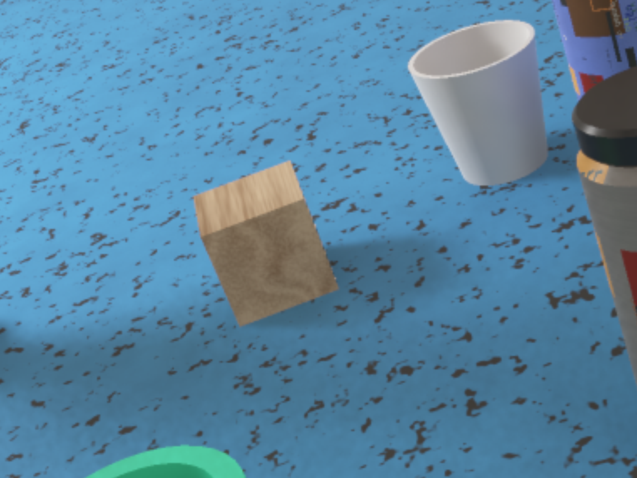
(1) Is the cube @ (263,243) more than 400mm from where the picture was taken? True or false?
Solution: true
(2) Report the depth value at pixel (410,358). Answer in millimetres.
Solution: approx. 673mm
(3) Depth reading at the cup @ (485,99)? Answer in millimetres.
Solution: approx. 774mm
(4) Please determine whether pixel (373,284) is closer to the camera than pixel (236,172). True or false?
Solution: true
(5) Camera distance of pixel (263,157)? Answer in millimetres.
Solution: approx. 966mm
